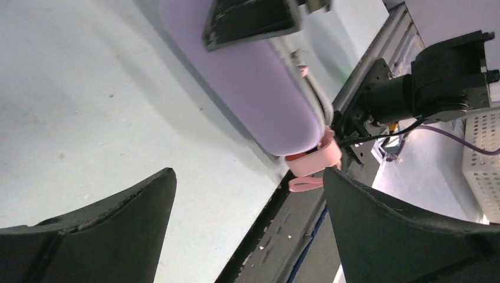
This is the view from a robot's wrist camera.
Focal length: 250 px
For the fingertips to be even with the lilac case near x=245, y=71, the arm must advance 10 cm.
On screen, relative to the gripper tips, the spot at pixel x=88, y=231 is lower.
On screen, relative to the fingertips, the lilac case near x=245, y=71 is higher.
